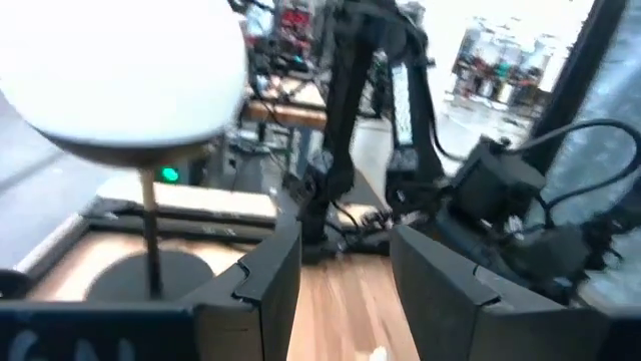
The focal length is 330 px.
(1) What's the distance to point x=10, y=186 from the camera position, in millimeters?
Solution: 2061 mm.
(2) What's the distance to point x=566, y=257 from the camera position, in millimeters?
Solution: 319 mm.
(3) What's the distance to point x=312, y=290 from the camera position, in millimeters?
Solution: 504 mm.
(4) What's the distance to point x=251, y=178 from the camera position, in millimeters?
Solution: 2469 mm.
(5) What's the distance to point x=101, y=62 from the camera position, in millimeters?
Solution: 235 mm.
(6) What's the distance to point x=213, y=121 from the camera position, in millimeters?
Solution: 293 mm.
